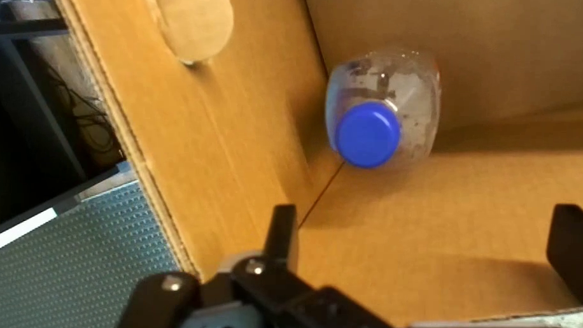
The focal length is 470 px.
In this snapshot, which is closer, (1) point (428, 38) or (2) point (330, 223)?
(2) point (330, 223)

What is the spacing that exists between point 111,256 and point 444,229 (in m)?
1.63

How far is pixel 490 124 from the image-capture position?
14.11 inches

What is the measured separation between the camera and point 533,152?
0.885 ft

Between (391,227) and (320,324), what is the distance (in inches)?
5.92

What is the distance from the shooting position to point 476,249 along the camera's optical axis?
0.607 feet

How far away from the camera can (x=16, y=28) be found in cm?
125.2

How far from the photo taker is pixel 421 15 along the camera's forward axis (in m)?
0.35

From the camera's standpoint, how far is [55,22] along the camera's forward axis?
4.504ft

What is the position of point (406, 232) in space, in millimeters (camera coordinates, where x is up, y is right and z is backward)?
(-33, 55, -219)

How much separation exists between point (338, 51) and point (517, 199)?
21.0cm

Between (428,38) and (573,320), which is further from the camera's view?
(428,38)

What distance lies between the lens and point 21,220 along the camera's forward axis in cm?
117.1

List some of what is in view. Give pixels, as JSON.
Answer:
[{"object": "clear bottle", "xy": [406, 106]}]

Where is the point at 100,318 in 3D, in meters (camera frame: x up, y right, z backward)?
(-0.567, -0.691, -1.770)

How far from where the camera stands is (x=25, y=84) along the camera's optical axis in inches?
56.10

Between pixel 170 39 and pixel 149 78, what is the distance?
1.01 inches

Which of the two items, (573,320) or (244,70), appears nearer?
(573,320)
